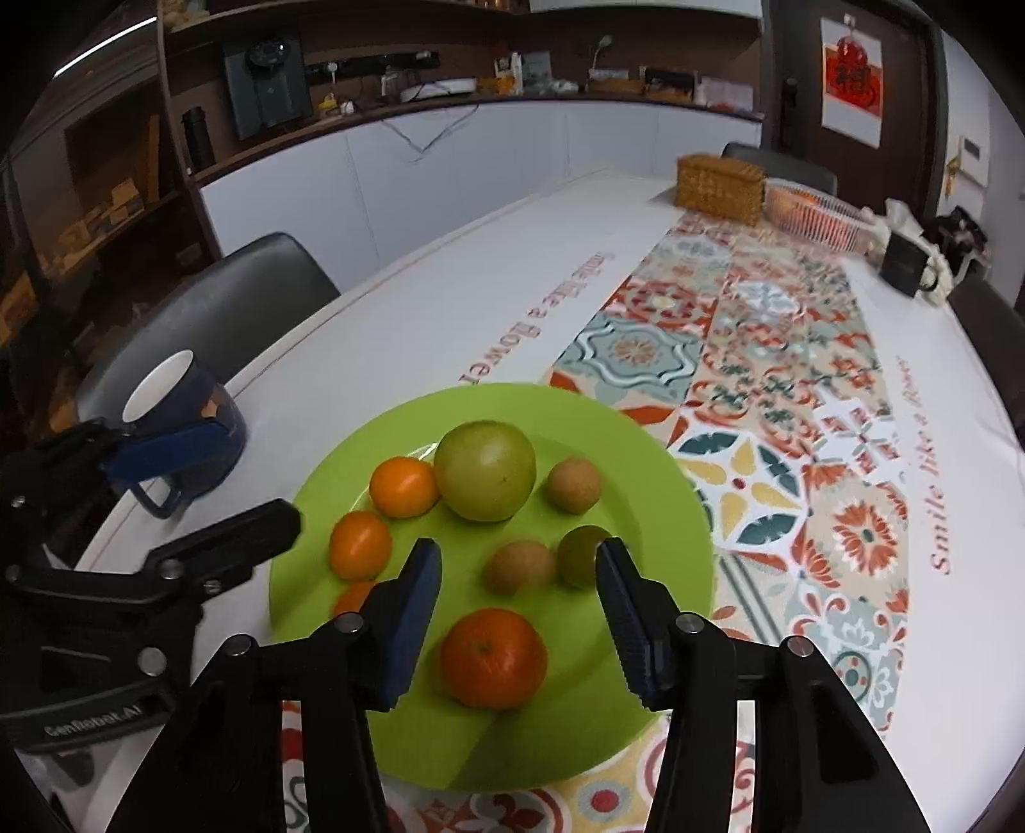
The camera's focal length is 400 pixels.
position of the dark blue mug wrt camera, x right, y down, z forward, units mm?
-137, -3, 123
